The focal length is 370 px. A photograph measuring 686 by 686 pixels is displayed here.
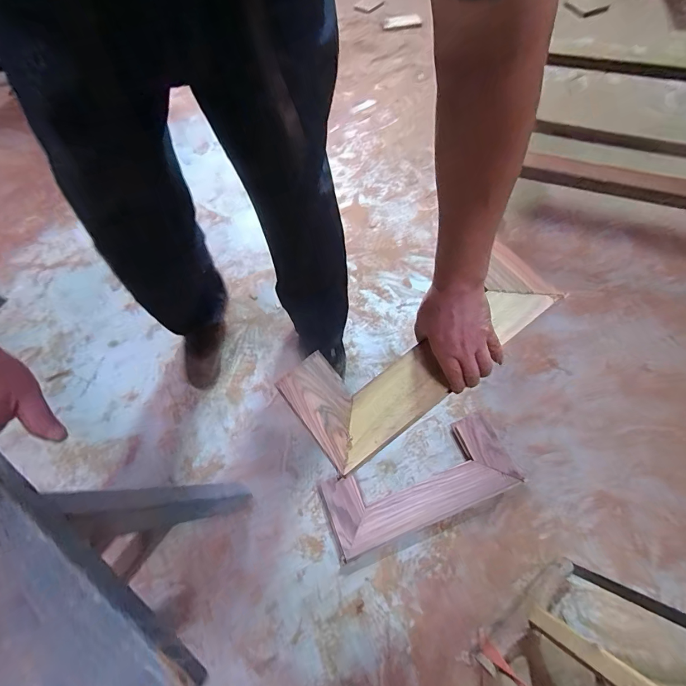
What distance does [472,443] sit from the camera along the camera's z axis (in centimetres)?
80.4

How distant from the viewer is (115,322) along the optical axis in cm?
102.8

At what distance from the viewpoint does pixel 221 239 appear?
1187mm

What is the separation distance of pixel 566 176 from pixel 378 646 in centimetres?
123.6

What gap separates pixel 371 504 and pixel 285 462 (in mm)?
207

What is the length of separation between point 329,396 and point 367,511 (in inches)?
15.20

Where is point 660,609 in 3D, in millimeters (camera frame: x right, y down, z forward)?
(451, 380, 524)

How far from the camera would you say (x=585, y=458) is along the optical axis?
81.2 cm

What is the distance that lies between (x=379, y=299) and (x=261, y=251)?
40.1cm

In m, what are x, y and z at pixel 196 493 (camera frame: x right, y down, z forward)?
(-0.241, 0.248, 0.607)

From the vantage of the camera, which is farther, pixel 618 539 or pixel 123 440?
pixel 123 440

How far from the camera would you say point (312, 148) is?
0.503m

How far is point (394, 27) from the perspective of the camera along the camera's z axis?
170.9cm

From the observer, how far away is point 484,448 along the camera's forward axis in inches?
31.31

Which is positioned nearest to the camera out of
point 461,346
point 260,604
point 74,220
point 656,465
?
point 461,346

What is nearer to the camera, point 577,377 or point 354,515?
point 354,515

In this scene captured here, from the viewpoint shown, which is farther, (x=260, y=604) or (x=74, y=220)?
(x=74, y=220)

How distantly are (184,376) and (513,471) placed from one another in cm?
79.4

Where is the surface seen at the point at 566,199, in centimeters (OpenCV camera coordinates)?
(72.4, -46.5, 119.1)

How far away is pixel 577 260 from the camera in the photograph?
1080 millimetres

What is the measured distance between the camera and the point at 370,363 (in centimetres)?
92.9

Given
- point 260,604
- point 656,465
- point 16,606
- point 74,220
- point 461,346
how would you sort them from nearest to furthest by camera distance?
point 16,606, point 461,346, point 260,604, point 656,465, point 74,220

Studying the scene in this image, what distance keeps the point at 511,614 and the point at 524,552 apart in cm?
11.2
